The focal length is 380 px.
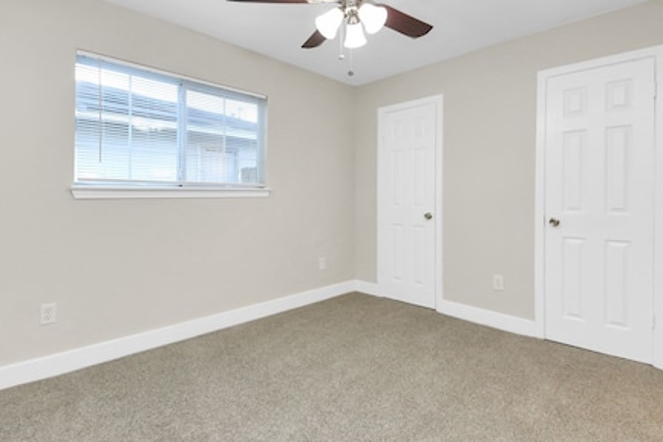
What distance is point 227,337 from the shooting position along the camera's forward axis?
2940mm

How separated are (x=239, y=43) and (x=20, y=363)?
264 cm

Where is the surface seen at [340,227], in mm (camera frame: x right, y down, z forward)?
(92, 48, 4142)

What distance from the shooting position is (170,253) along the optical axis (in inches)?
110

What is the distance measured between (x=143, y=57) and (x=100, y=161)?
792 millimetres

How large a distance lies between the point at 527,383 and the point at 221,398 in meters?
1.75

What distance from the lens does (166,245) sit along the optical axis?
2.76 m

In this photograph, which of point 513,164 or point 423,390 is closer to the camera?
point 423,390

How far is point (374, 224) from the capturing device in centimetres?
414

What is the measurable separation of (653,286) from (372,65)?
271 cm

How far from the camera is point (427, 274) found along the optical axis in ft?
12.1

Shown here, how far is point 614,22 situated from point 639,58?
31cm

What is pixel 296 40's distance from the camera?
9.63ft

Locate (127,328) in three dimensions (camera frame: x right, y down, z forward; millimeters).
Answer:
(-1401, 723, 2612)

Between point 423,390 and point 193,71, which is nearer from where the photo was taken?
point 423,390

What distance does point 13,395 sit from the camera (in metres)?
2.06

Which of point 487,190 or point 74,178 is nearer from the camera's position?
point 74,178

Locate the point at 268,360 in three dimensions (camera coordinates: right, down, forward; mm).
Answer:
(-421, 908, 2565)

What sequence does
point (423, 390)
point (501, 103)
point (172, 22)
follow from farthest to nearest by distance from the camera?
point (501, 103)
point (172, 22)
point (423, 390)

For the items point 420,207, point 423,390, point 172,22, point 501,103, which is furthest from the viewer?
point 420,207

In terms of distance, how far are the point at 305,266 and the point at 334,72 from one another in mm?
1978

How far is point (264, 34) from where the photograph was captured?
9.28 ft

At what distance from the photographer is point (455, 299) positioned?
3.52m
